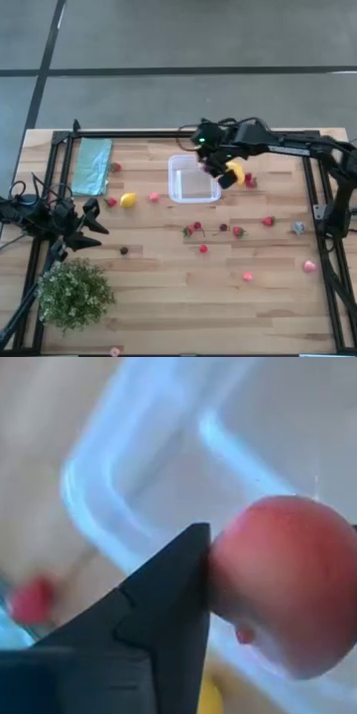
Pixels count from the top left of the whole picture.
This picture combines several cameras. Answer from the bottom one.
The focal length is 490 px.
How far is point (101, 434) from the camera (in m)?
0.277
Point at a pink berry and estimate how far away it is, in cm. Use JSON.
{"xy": [288, 587], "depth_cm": 8.4}
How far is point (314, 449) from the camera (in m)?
0.227
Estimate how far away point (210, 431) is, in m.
0.245
